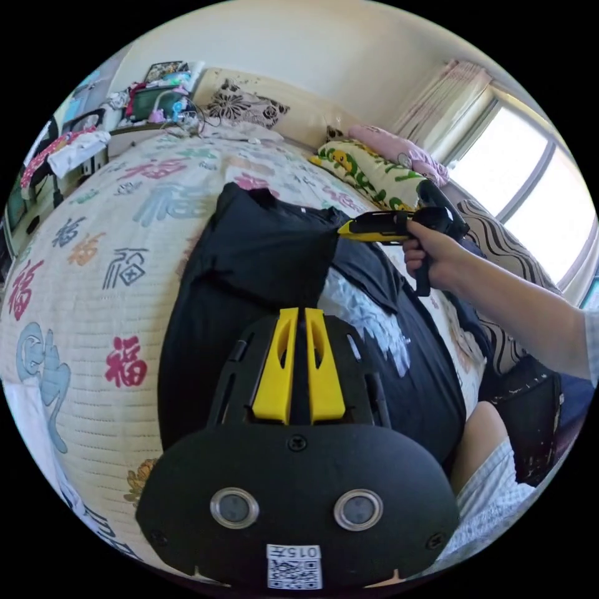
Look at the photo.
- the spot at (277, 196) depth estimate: 40.1 centimeters
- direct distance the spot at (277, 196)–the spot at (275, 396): 46.4 centimeters
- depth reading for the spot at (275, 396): 6.6 centimeters
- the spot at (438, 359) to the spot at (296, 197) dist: 55.8 centimeters
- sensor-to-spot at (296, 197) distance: 44.2 centimeters
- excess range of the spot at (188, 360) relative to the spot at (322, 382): 6.8 centimeters
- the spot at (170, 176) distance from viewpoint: 27.8 centimeters
